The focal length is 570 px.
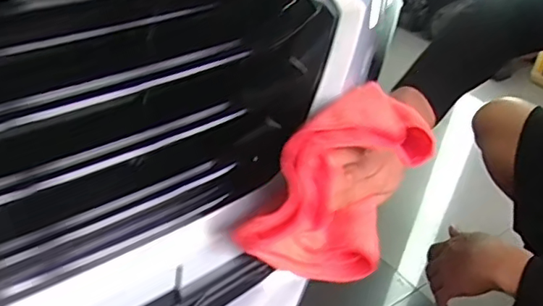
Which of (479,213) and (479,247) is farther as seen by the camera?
(479,213)

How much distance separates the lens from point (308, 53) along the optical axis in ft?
1.53

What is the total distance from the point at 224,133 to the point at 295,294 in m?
0.29

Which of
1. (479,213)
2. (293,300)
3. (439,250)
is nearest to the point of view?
(293,300)

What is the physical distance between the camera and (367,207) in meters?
0.57

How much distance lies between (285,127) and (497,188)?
0.70 meters

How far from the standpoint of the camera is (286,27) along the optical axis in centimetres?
45.7

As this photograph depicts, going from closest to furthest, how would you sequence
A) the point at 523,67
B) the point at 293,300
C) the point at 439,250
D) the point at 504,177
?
the point at 293,300
the point at 439,250
the point at 504,177
the point at 523,67

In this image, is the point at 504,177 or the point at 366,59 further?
the point at 504,177

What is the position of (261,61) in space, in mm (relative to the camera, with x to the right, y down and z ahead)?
(-8, -73, 460)

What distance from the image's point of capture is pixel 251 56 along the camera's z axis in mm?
456

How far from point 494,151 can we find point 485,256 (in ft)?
1.14

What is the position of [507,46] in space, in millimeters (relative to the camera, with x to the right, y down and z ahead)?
(294, -132, 716)

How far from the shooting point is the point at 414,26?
78.24 inches

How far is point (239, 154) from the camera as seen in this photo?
46.7cm

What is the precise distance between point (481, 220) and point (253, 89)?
2.553ft

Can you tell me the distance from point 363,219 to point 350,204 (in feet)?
0.06

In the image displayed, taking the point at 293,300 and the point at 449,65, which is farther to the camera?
the point at 449,65

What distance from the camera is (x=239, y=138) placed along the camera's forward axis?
1.521 ft

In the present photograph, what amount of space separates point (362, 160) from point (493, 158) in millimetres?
573

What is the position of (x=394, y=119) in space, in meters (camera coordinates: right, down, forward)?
(0.101, -0.027, 0.469)

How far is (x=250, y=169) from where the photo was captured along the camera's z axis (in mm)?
477

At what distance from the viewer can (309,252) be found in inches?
20.29
